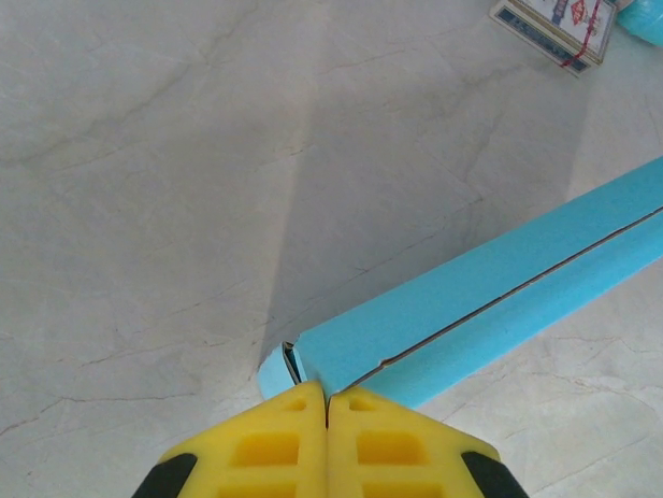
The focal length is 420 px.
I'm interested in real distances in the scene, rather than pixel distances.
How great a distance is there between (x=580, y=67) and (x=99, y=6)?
12.80 inches

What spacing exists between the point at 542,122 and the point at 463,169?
0.267ft

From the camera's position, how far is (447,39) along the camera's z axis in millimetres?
292

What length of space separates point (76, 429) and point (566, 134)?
0.359 metres

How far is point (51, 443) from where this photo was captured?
0.190 meters

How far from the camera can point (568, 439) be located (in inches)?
10.82

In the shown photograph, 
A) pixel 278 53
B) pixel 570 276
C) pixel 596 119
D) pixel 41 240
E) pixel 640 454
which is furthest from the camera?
pixel 596 119

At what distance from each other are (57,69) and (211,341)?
162 mm

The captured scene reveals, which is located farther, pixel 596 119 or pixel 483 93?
pixel 596 119

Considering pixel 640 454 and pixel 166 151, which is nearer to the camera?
pixel 166 151

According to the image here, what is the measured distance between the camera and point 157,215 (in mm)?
218

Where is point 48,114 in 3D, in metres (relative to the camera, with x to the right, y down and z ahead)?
(-0.144, -0.068, 0.209)

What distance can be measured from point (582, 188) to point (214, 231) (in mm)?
263

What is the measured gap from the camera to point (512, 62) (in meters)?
0.307

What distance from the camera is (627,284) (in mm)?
309

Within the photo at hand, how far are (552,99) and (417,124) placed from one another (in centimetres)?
11.9

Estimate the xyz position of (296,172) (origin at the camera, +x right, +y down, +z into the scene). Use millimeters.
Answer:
(-21, -44, 245)

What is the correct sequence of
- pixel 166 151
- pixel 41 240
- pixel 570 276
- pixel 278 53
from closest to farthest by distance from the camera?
1. pixel 570 276
2. pixel 41 240
3. pixel 166 151
4. pixel 278 53

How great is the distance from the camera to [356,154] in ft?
0.847

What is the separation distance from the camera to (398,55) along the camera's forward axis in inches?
10.95

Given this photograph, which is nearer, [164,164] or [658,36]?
[164,164]

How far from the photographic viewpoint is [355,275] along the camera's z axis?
0.247 m

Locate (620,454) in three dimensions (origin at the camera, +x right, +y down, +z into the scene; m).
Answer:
(0.195, 0.138, 0.285)
